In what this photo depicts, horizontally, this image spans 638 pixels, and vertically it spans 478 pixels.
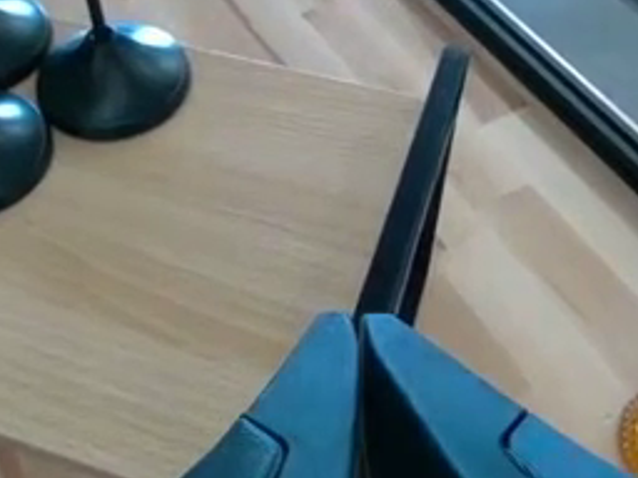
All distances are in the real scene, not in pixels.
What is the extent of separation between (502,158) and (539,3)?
151.7cm

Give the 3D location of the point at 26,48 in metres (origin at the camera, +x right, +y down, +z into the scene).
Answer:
(-0.134, -0.087, 0.363)

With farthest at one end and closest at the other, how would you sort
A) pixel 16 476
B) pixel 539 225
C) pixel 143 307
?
pixel 539 225 → pixel 16 476 → pixel 143 307

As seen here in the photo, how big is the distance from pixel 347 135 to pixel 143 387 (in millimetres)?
137

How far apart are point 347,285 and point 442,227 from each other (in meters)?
0.207

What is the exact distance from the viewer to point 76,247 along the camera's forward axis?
312 millimetres

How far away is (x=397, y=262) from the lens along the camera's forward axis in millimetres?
270

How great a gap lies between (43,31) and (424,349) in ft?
1.084

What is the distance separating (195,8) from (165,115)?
29.5cm

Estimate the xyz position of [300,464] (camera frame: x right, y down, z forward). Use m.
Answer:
(-0.002, 0.019, 0.068)

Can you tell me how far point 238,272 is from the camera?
0.306 meters

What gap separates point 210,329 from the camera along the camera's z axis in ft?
0.956

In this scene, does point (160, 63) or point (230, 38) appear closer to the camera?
point (160, 63)

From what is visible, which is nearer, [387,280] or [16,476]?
[387,280]

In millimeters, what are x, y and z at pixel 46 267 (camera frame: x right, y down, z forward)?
(-104, 11, 307)

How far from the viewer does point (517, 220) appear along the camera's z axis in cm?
50.2

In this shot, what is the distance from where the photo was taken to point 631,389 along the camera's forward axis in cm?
43.8

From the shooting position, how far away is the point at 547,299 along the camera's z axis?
0.470 metres

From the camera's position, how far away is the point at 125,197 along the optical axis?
0.326m

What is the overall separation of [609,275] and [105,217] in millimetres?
301

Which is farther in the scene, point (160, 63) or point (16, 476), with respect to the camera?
point (16, 476)

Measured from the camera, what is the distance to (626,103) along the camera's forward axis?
5.650 feet

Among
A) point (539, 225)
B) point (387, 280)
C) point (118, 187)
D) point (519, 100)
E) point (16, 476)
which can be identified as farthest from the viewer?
point (519, 100)
